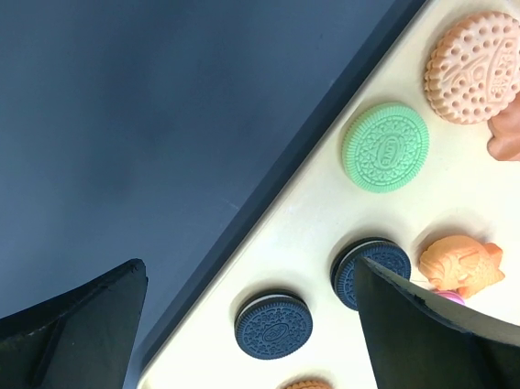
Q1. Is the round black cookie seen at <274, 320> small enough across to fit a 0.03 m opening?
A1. no

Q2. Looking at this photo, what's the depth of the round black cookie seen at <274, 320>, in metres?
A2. I'd estimate 0.203 m.

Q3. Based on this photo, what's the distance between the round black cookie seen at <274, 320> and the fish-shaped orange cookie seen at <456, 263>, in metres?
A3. approx 0.108 m

